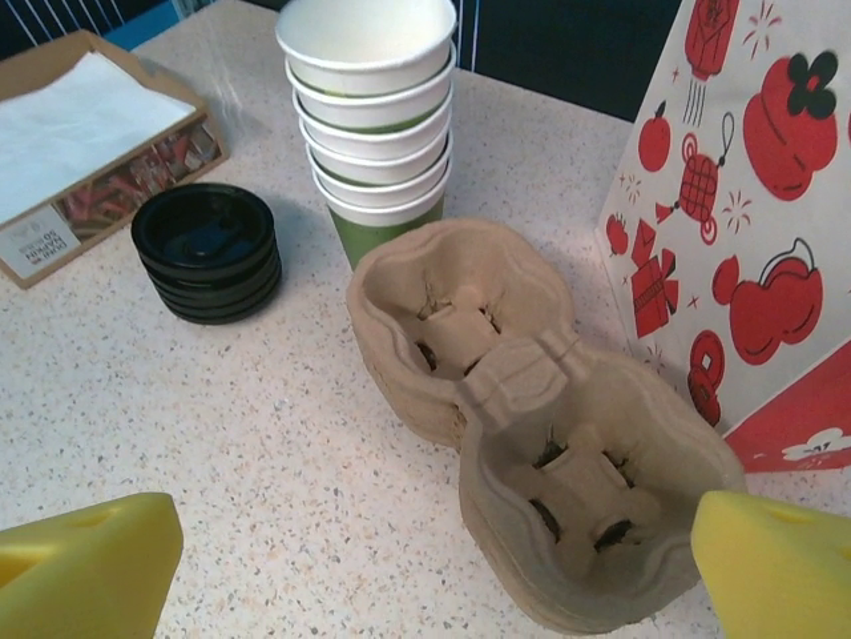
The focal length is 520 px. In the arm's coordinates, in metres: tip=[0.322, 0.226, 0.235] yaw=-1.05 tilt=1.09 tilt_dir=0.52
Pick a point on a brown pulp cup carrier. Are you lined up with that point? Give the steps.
Brown pulp cup carrier: pixel (532, 400)
Spot straight below the gripper: below the picture
Offset right in the picture ~ 0.046 m
Offset up in the picture ~ 0.086 m
Picture right, in the arm's axes = (cos(yaw), sin(yaw)) = (cos(-1.05), sin(-1.05)) = (0.498, -0.867)
Picture up, in the arm's axes = (-sin(yaw), cos(yaw)) = (0.867, 0.498)
Move = offset right * picture right + offset up * picture up = 0.046 * (0.498, -0.867) + 0.086 * (0.867, 0.498) = (0.097, 0.003) m
New position = tip + move = (0.322, 0.226) + (0.097, 0.003) = (0.419, 0.229) m
Distance to move = sqrt(0.097**2 + 0.003**2) = 0.097 m
Lined up (within 0.02 m)? 0.097 >= 0.02, so no
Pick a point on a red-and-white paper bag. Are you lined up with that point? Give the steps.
Red-and-white paper bag: pixel (745, 200)
Spot straight below the gripper: below the picture
Offset right in the picture ~ 0.148 m
Offset up in the picture ~ 0.163 m
Picture right, in the arm's axes = (cos(yaw), sin(yaw)) = (cos(-1.05), sin(-1.05)) = (0.498, -0.867)
Picture up, in the arm's axes = (-sin(yaw), cos(yaw)) = (0.867, 0.498)
Move = offset right * picture right + offset up * picture up = 0.148 * (0.498, -0.867) + 0.163 * (0.867, 0.498) = (0.215, -0.047) m
New position = tip + move = (0.322, 0.226) + (0.215, -0.047) = (0.537, 0.179) m
Distance to move = sqrt(0.215**2 + (-0.047)**2) = 0.220 m
Lined up (within 0.02 m)? 0.220 >= 0.02, so no
